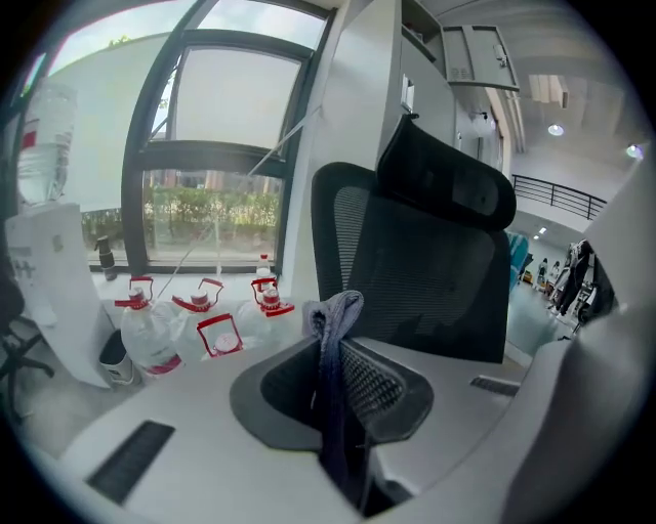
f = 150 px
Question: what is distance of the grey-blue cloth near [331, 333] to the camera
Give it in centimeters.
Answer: 10 cm

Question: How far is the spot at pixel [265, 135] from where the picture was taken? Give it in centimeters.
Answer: 76 cm

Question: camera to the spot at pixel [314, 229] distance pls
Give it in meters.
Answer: 0.22 m

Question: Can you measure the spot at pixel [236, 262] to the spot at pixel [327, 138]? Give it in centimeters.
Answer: 86 cm

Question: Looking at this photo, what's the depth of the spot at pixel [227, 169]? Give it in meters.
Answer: 0.69 m

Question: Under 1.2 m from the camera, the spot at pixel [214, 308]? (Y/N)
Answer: Y

